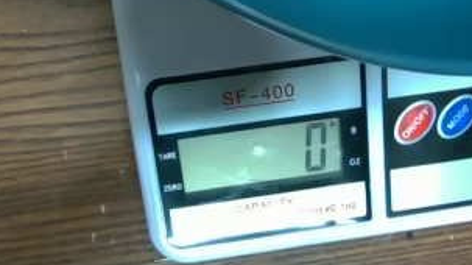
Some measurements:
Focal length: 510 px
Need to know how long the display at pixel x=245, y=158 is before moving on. 5.1 cm
